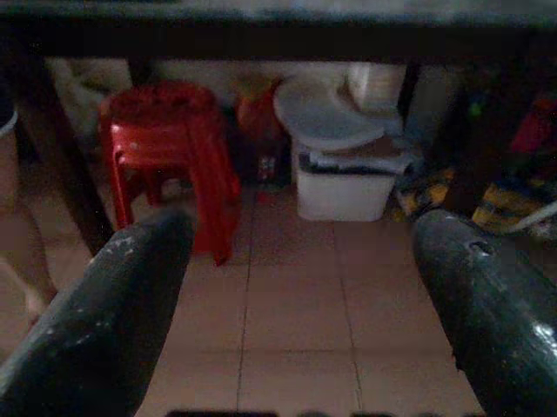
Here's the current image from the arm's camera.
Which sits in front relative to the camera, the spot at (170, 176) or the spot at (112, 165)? the spot at (112, 165)
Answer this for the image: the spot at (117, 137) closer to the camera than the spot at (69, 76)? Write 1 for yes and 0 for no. 1
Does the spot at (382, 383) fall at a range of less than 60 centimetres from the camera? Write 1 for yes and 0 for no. 0
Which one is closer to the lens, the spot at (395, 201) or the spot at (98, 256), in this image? the spot at (98, 256)
